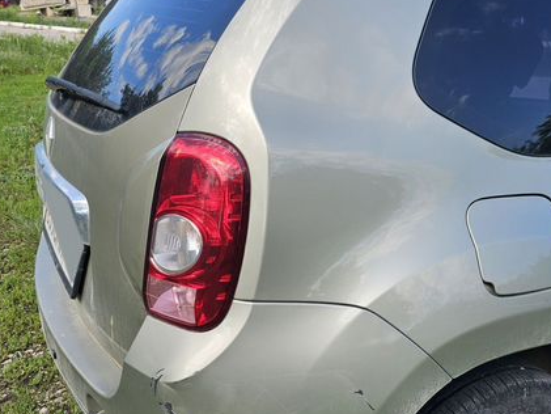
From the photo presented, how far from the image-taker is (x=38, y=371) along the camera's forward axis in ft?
10.4

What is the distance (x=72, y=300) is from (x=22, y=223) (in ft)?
9.88

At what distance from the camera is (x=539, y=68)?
67.3 inches

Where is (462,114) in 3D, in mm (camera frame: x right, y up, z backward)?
(476, 234, -1566)

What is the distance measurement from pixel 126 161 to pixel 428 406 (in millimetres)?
1011

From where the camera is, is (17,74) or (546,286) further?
(17,74)

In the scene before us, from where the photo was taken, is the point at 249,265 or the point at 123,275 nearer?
the point at 249,265

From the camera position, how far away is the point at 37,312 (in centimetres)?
372

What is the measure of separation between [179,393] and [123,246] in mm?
409

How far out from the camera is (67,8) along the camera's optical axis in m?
43.7

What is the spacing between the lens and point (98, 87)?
6.54 ft

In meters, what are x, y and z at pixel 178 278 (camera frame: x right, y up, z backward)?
(-0.22, -0.17, -1.48)

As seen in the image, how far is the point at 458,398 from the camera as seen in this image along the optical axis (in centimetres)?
158

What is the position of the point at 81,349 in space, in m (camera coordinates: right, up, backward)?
(-0.57, -0.43, -1.90)

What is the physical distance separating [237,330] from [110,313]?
51cm

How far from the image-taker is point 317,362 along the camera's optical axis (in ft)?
4.53

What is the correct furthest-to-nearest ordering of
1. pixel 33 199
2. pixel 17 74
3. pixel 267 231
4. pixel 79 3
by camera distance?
pixel 79 3 → pixel 17 74 → pixel 33 199 → pixel 267 231

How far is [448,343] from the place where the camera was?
1.45m

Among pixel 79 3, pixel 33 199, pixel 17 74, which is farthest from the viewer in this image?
pixel 79 3

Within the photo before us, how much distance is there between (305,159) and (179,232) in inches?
13.3

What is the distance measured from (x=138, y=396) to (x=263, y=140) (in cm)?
70

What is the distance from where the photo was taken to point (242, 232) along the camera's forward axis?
1406 mm

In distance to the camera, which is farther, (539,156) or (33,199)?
(33,199)
